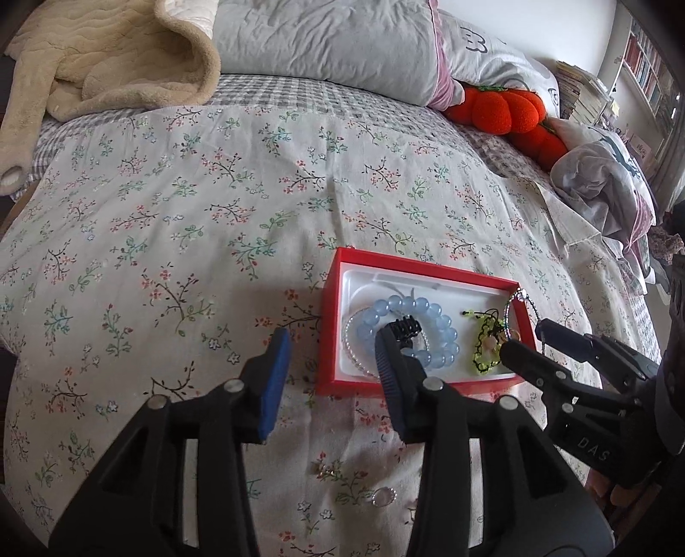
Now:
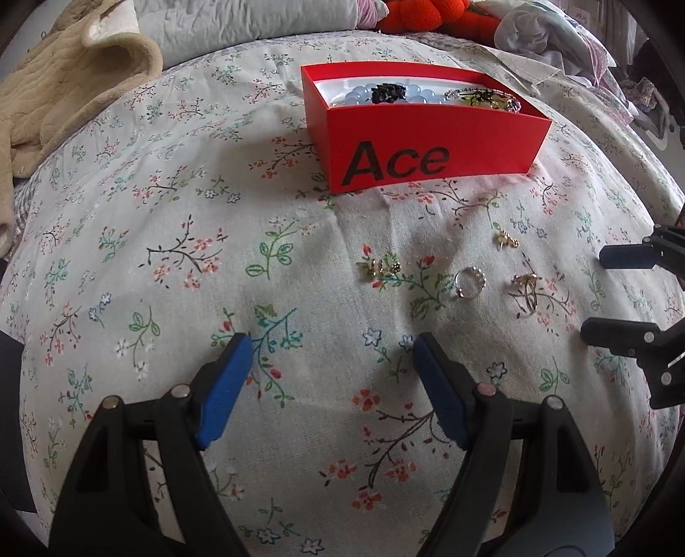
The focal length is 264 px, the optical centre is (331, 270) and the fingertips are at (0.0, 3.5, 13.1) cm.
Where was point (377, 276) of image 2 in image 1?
[322, 473]
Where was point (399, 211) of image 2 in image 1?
[359, 435]
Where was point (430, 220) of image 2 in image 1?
[380, 445]
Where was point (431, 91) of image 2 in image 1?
[449, 319]
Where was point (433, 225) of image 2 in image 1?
[380, 449]
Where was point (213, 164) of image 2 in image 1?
[223, 305]
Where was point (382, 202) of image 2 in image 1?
[350, 420]
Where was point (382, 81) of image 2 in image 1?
[409, 285]
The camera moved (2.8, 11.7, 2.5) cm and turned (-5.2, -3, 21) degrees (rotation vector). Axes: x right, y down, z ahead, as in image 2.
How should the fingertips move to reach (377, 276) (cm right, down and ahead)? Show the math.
Same point in image 1: (322, 473)
Lens distortion: too large to triangulate
Estimated depth ≈ 12.9 cm
Right of the camera = (x − centre x) × depth ÷ focal length = (377 − 331) × 12.9 ÷ 264 = 2.2 cm
Down from the camera = (y − centre y) × depth ÷ focal length = (276 − 270) × 12.9 ÷ 264 = 0.3 cm
Offset = (right, down, depth) − fingertips = (2.2, 0.3, 12.9) − (0.0, 3.5, 13.1) = (2.2, -3.2, -0.2) cm
Is that point where the fingertips would close? no
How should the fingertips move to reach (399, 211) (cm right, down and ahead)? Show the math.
Same point in image 1: (359, 435)
Lens distortion: too large to triangulate
Estimated depth ≈ 14.2 cm
Right of the camera ≈ 3.8 cm
Down from the camera ≈ -3.3 cm
Offset = (right, down, depth) − fingertips = (3.8, -3.3, 14.2) − (0.0, 3.5, 13.1) = (3.8, -6.8, 1.1) cm
Is that point where the fingertips would close? no
